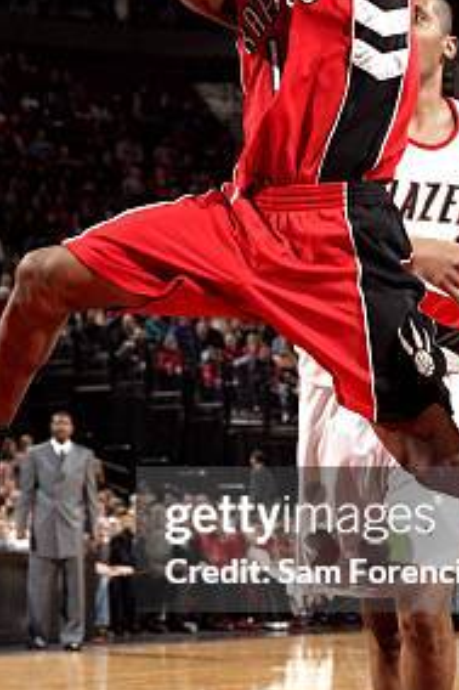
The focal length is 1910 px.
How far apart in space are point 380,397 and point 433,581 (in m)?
1.10

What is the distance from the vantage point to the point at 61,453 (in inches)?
546

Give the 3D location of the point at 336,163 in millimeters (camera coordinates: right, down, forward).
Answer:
(242, -409, 4312)

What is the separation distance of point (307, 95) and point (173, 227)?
451 millimetres

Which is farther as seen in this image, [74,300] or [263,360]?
[263,360]

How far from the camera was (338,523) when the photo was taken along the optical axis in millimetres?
6594

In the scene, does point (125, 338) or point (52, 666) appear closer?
point (52, 666)

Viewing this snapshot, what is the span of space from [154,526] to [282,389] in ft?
9.70

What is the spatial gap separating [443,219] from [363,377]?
4.81 ft

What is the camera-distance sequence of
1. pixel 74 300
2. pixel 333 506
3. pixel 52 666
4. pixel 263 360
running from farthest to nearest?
pixel 263 360, pixel 52 666, pixel 333 506, pixel 74 300

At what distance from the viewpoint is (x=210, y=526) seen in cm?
1602

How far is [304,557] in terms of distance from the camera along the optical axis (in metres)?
13.3

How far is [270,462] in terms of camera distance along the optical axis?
56.8 ft

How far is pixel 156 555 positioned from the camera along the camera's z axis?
51.7 feet

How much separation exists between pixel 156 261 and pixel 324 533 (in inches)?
231

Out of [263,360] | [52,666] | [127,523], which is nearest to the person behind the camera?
[52,666]

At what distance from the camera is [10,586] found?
14.8m

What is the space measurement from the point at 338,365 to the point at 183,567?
39.4 ft

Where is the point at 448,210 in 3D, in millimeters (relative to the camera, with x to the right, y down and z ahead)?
(630, -388, 5492)

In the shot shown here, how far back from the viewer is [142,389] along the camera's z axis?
58.5 feet

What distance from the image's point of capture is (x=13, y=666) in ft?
41.5

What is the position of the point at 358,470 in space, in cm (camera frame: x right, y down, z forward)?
(37, 36, 556)

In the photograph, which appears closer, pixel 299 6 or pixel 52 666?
pixel 299 6
